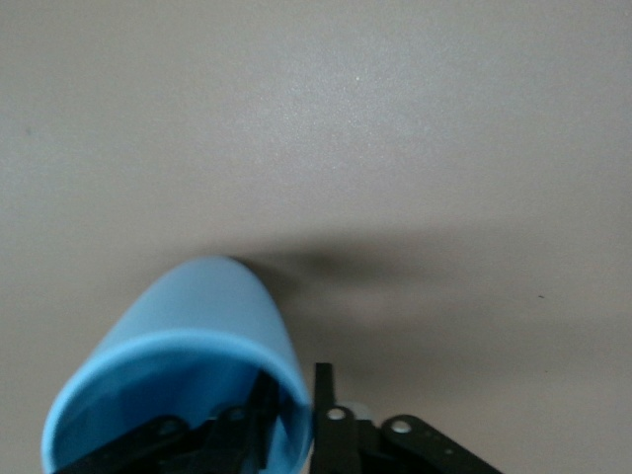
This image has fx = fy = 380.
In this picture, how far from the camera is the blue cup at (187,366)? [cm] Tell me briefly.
Somewhere near 19 cm.
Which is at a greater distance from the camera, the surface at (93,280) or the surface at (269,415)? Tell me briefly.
Probably the surface at (93,280).
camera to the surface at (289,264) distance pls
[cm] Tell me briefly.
Estimated at 20 cm.
